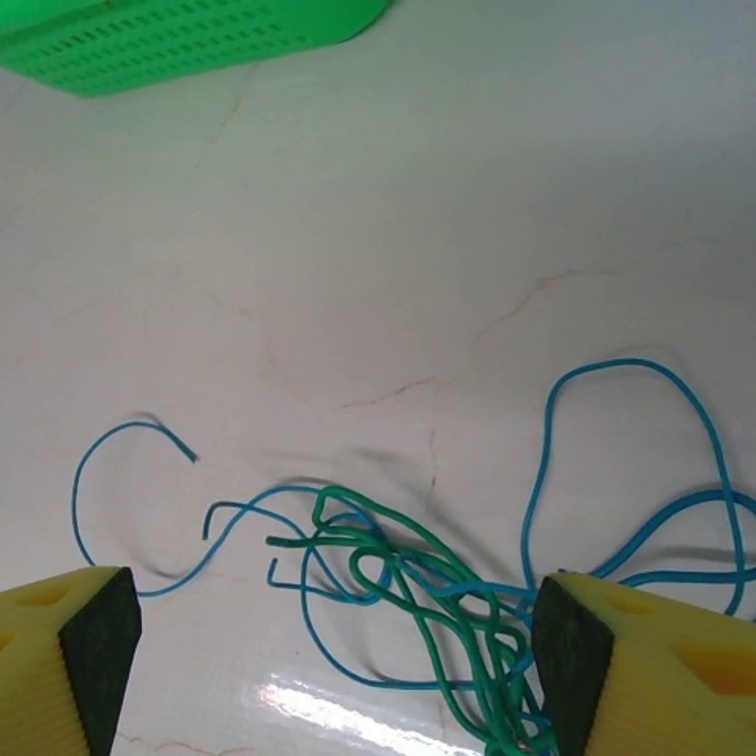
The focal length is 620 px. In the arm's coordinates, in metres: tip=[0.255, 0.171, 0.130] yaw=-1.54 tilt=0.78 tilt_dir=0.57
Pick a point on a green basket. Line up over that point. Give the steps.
Green basket: at (76, 46)
Going straight down, the gripper lands at: (504, 543)
Gap right in the picture ≈ -0.150 m
Gap up in the picture ≈ 0.194 m
Picture right, in the arm's axes = (cos(yaw), sin(yaw)) = (cos(-1.54), sin(-1.54)) = (0.031, -1.000)
Picture up, in the arm's axes = (-sin(yaw), cos(yaw)) = (1.000, 0.031)
Move = gap right × picture right + gap up × picture up = -0.150 × (0.031, -1.000) + 0.194 × (1.000, 0.031) = (0.189, 0.156) m
Goal = tip + move = (0.255, 0.171) + (0.189, 0.156) = (0.444, 0.327) m
Distance to move = √(0.189² + 0.156²) = 0.245 m
Lined up before moving (within 0.02 m)? 0.245 ≥ 0.02, so no
